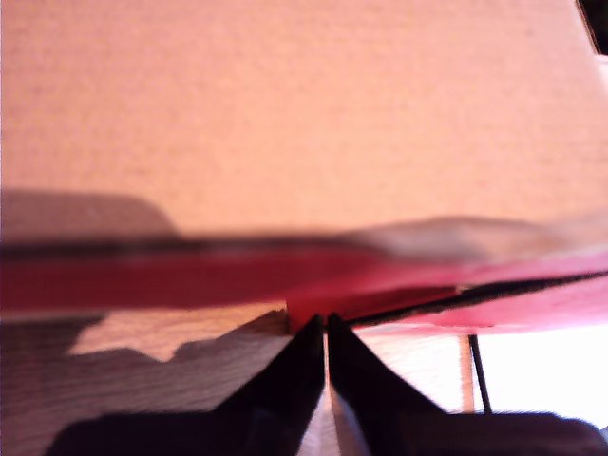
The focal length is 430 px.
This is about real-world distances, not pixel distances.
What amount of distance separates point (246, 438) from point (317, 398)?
57mm

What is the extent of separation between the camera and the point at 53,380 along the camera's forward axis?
112 mm

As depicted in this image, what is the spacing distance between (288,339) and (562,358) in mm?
245

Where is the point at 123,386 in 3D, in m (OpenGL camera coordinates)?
(-0.054, -0.043, -0.123)

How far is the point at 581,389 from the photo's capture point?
31.9 cm

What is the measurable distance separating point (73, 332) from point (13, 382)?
0.058 feet

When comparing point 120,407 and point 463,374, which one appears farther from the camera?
point 463,374

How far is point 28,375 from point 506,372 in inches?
9.55

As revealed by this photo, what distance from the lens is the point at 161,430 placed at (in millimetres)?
55

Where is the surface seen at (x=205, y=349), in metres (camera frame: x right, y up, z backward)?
(-0.036, -0.037, -0.142)

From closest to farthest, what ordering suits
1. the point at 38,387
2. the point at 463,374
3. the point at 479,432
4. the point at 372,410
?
the point at 479,432, the point at 372,410, the point at 38,387, the point at 463,374

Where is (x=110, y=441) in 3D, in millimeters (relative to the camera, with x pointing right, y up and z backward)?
(-26, -26, -54)

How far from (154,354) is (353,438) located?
72 millimetres

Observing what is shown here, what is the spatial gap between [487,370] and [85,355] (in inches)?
8.22

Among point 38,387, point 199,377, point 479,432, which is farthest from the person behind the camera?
point 199,377

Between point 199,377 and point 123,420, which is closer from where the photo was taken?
point 123,420

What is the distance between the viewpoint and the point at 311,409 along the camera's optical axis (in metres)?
0.10

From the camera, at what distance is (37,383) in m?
0.11

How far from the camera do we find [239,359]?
14.9 cm

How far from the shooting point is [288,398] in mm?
83

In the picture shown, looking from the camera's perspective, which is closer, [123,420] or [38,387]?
[123,420]

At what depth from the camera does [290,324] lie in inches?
6.55

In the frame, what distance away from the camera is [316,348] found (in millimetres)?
107
